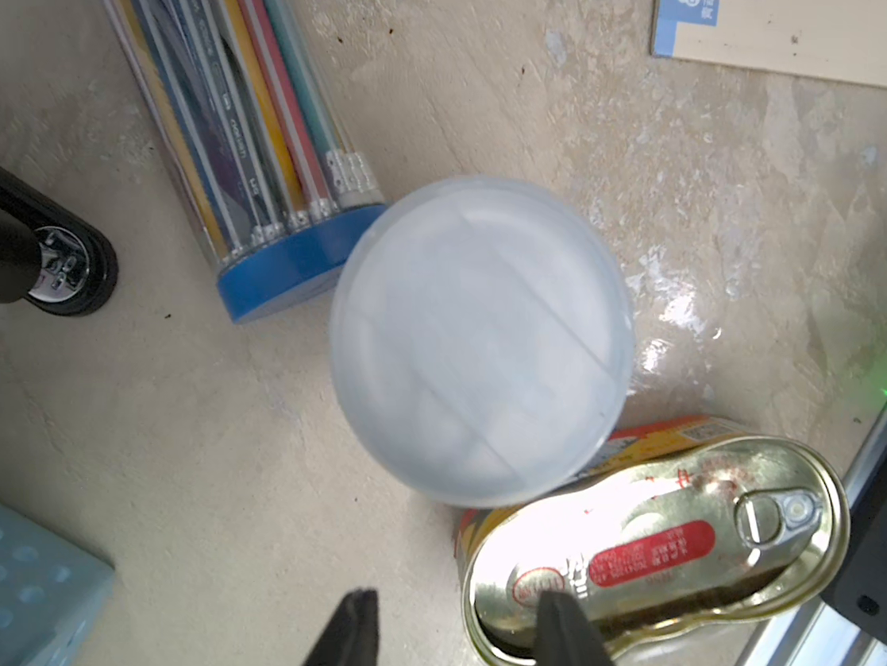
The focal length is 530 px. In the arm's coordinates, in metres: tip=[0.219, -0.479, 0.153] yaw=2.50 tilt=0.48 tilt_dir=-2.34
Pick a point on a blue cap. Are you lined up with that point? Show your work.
Blue cap: at (288, 272)
Going straight down, the gripper lands at: (447, 448)
Offset right in the image ≈ -0.049 m
Offset up in the image ≈ 0.063 m
Image right, in the arm's axes = (cos(yaw), sin(yaw)) = (cos(2.50), sin(2.50)) = (-0.801, 0.598)
Image up, in the arm's axes = (-sin(yaw), cos(yaw)) = (-0.598, -0.801)
Move = offset right · image right + offset up · image up = -0.049 · (-0.801, 0.598) + 0.063 · (-0.598, -0.801) = (0.002, -0.080) m
Goal = tip + move = (0.219, -0.479) + (0.002, -0.080) = (0.221, -0.559) m
Length of the move = √(0.002² + (-0.080)²) = 0.080 m
Lined up (within 0.02 m)? 0.080 ≥ 0.02, so no
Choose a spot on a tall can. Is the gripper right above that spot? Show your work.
Tall can: at (696, 531)
Going straight down, the gripper lands at: (447, 448)
Offset right in the image ≈ 0.091 m
Offset up in the image ≈ -0.023 m
Image right, in the arm's axes = (cos(yaw), sin(yaw)) = (cos(2.50), sin(2.50)) = (-0.801, 0.598)
Image up, in the arm's axes = (-sin(yaw), cos(yaw)) = (-0.598, -0.801)
Move = offset right · image right + offset up · image up = 0.091 · (-0.801, 0.598) + (-0.023) · (-0.598, -0.801) = (-0.059, 0.073) m
Goal = tip + move = (0.219, -0.479) + (-0.059, 0.073) = (0.160, -0.406) m
Length of the move = √((-0.059)² + 0.073²) = 0.094 m
Lined up (within 0.02 m)? 0.094 ≥ 0.02, so no
